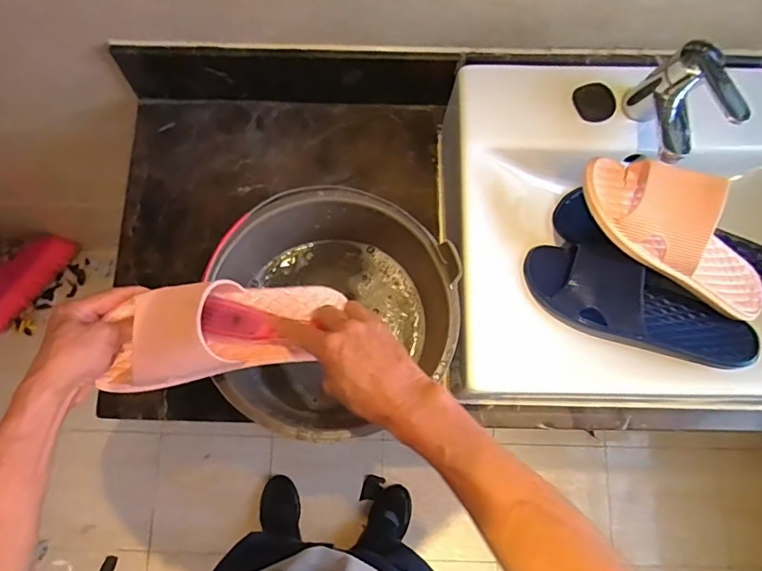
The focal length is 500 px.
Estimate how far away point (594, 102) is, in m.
0.611
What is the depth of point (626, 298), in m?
0.548
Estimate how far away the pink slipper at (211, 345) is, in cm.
51.9
